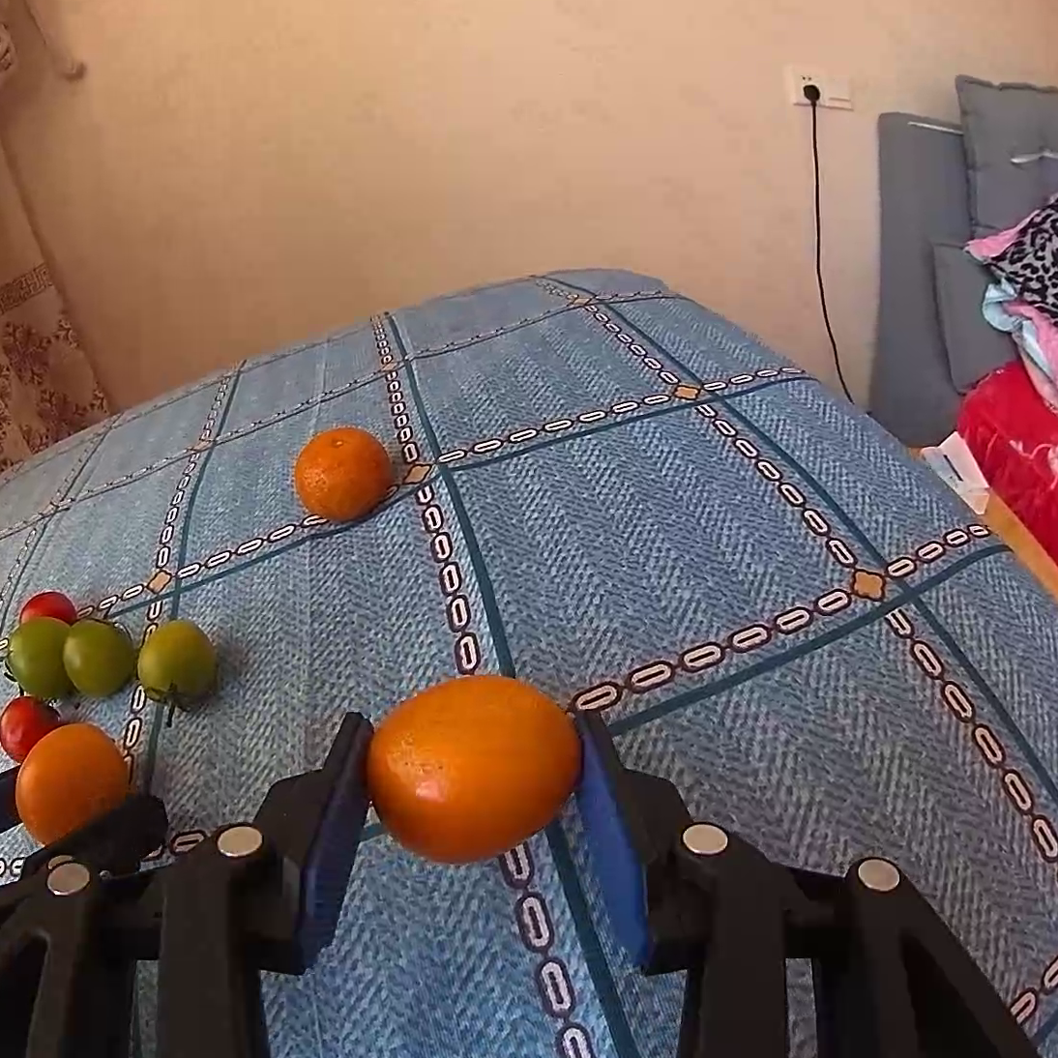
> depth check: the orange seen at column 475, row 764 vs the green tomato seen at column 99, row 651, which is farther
the green tomato
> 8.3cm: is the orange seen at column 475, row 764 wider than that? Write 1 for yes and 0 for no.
0
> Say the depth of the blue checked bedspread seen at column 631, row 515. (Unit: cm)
19.9cm
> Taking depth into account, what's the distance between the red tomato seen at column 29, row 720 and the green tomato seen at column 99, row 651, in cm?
4.0cm
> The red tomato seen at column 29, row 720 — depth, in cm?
17.2cm
